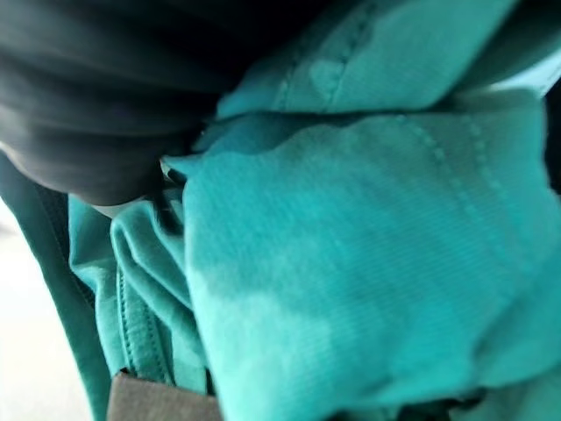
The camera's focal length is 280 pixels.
Taking depth into account, point (472, 30) and point (381, 185) are 3.9 cm apart.
Relative to the camera, point (556, 330) sits at a depth of 6.7 cm.
In the real scene, point (450, 263) and point (556, 330) are separated by 3.1 cm, point to point.
In camera coordinates, point (81, 169) has a depth of 8.5 cm.
The range from the camera to point (472, 30) is 6.2 cm.
Point (510, 335) appears at a camera distance of 6.8 cm.
